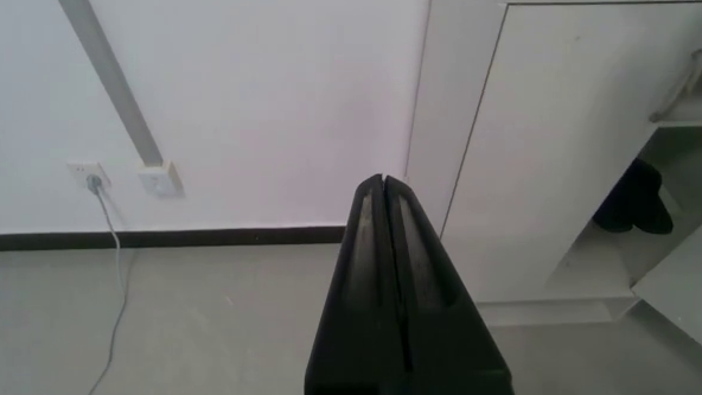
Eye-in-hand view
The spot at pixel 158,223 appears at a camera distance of 1.121m.
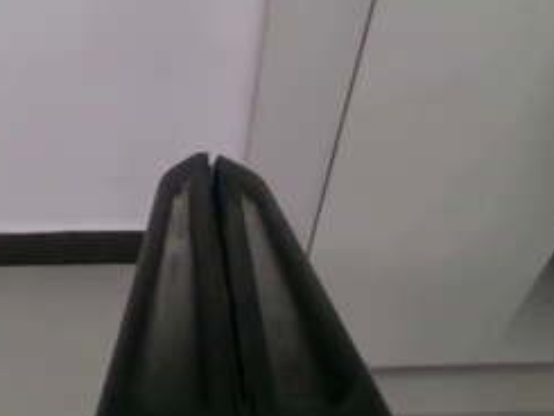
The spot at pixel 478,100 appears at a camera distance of 0.653m.
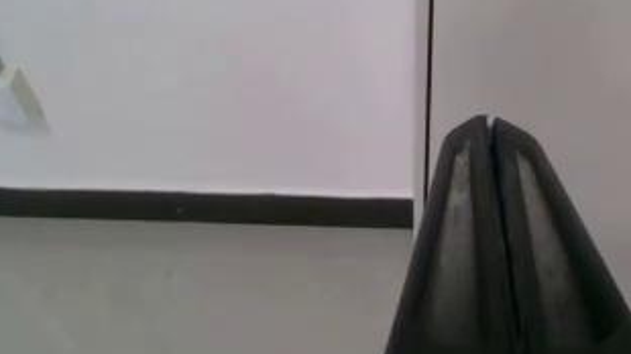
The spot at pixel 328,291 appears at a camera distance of 1.153m.
